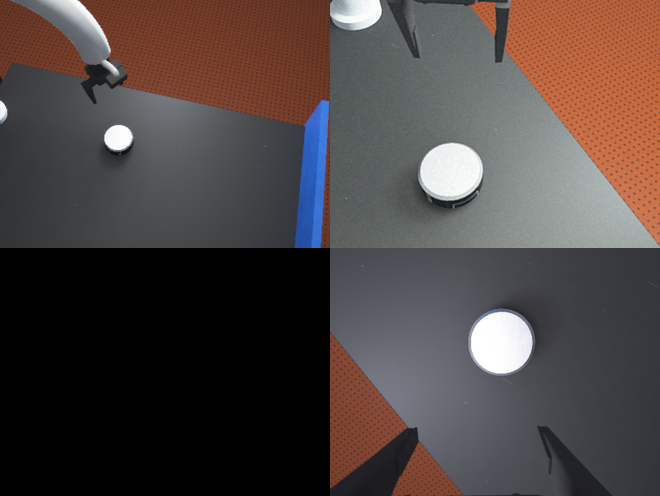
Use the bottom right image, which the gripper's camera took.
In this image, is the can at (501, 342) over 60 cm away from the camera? nope
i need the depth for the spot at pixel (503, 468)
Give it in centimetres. 39.9 cm
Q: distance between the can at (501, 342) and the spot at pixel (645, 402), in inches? 9.0 in
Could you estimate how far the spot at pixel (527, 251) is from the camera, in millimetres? 329 mm
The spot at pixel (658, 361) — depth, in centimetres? 35.7 cm
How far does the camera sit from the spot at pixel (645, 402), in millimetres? 370 mm
